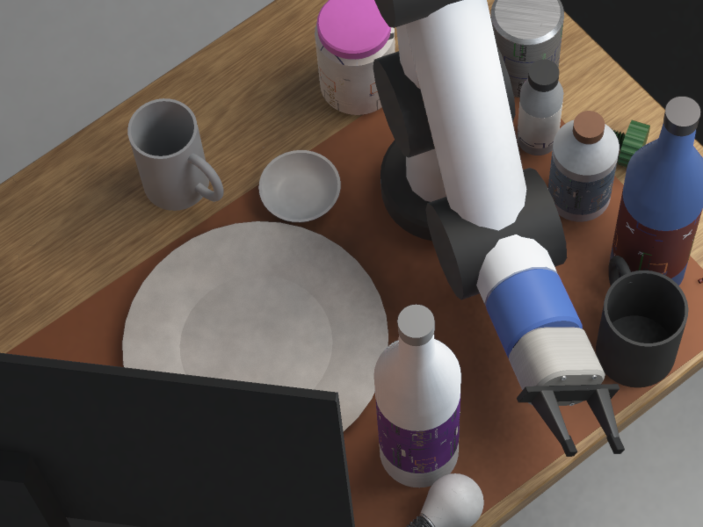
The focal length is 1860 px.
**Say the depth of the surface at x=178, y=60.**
About 2.85 meters.

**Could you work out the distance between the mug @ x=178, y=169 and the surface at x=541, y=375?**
About 0.44 meters.

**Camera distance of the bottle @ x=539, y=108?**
About 1.84 meters.

